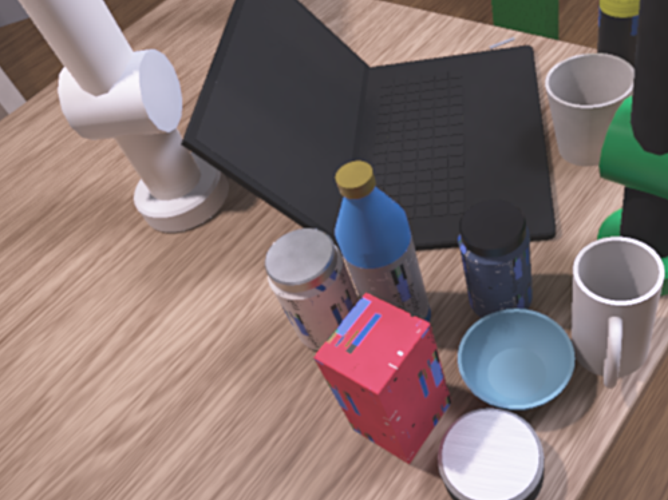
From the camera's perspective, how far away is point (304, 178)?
73.8 cm

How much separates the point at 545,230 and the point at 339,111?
12.21 inches

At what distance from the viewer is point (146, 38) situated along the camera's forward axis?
119.5 centimetres

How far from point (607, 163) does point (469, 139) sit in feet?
0.911

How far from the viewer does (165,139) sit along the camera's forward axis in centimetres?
78.1

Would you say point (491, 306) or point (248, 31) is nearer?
point (491, 306)

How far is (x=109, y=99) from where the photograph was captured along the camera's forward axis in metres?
0.717

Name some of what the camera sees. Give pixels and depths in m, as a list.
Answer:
- cup (587, 88): 0.741 m
- jar (311, 284): 0.590 m
- bowl (516, 358): 0.605 m
- laptop (383, 116): 0.869 m

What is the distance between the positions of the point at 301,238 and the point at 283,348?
0.439 ft

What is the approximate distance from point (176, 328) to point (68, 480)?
18.3 centimetres

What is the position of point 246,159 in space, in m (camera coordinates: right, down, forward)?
(-0.088, -0.091, 0.685)

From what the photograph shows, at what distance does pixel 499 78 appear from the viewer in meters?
0.861

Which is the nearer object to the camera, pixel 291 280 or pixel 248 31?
pixel 291 280

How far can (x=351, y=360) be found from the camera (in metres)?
0.500

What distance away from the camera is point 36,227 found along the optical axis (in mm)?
925

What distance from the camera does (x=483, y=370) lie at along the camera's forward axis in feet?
1.982

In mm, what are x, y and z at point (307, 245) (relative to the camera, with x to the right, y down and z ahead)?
(-24, -4, 613)
